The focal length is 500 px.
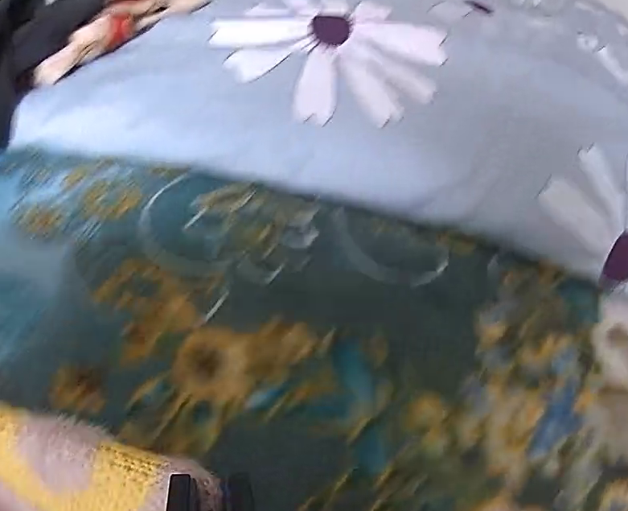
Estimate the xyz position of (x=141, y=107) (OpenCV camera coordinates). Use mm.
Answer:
(-113, -107, 319)

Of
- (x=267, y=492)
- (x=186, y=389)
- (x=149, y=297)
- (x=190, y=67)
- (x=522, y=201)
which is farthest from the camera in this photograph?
(x=190, y=67)

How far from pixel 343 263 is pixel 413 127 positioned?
0.359 ft

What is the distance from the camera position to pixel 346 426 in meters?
0.223

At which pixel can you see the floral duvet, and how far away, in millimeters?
(366,114), 322 millimeters

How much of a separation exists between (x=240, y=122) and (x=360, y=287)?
13.3 cm

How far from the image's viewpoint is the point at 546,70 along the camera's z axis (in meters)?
0.404

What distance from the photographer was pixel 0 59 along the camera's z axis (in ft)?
0.977

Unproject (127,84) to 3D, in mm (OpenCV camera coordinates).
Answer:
(-127, -130, 327)

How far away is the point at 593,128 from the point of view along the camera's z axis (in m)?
0.350

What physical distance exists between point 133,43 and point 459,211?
27.7 centimetres

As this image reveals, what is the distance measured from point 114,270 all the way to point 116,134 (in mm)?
111

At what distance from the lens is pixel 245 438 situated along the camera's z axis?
8.35 inches

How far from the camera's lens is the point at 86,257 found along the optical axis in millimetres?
270

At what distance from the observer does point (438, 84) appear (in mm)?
355

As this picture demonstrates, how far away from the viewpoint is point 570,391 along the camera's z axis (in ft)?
0.828

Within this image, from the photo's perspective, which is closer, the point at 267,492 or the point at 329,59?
the point at 267,492

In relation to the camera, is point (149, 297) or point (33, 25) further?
point (33, 25)
